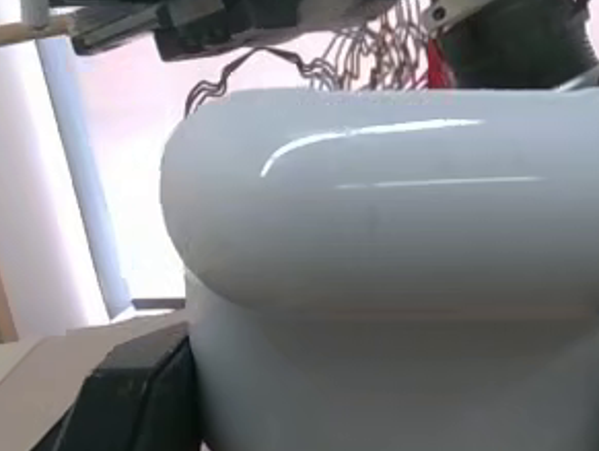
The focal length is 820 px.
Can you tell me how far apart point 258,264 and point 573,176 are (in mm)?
30

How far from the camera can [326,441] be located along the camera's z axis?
0.292 feet

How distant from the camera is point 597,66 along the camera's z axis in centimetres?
33.0

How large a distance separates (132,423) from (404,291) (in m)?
0.028

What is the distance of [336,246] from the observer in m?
0.074

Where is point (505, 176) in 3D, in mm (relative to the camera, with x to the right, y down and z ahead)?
(19, -4, 73)

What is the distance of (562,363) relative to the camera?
0.085 meters

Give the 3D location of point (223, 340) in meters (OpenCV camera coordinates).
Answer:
(-0.008, 0.013, 0.087)

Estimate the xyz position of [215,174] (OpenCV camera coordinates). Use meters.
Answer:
(-0.008, -0.005, 0.076)

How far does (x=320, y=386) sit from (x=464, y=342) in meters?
0.016

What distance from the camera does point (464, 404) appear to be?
0.087 meters

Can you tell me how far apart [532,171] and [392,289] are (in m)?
0.017

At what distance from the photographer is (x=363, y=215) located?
74 millimetres

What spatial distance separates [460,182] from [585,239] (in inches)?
0.50

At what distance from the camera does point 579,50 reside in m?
0.323

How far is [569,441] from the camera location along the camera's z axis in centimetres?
8.7

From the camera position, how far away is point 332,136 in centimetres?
7.6

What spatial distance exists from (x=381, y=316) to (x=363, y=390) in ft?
0.035
